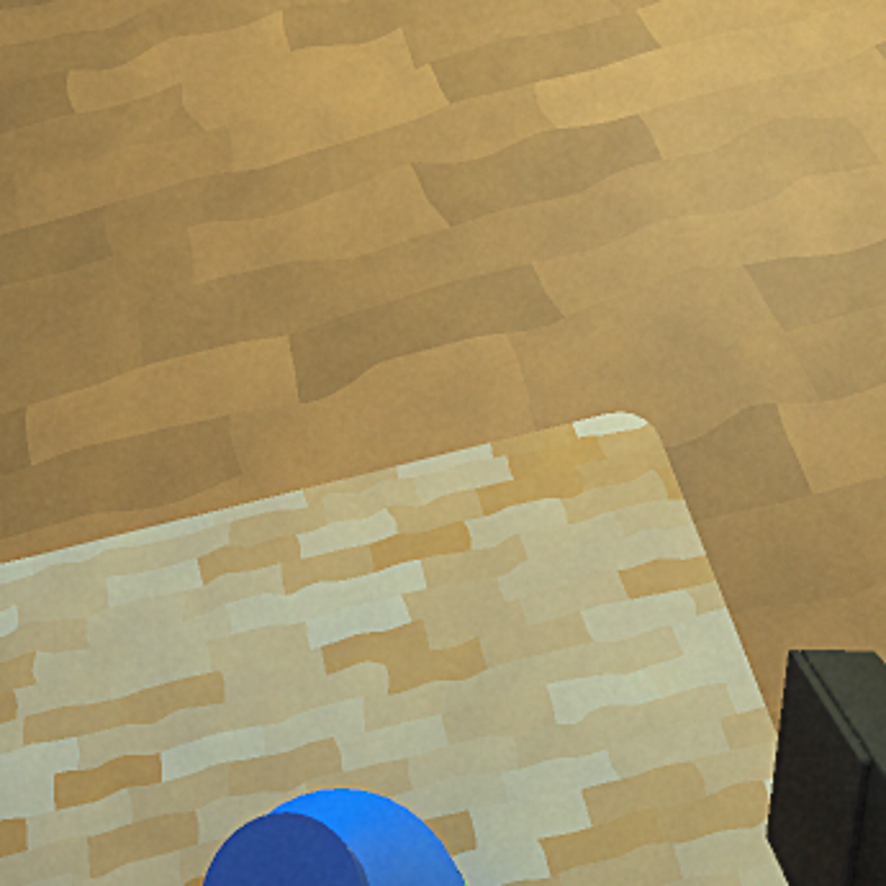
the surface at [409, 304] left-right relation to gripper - right
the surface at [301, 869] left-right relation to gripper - left
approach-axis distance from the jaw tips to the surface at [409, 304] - 397 millimetres
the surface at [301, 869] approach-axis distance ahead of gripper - 80 millimetres
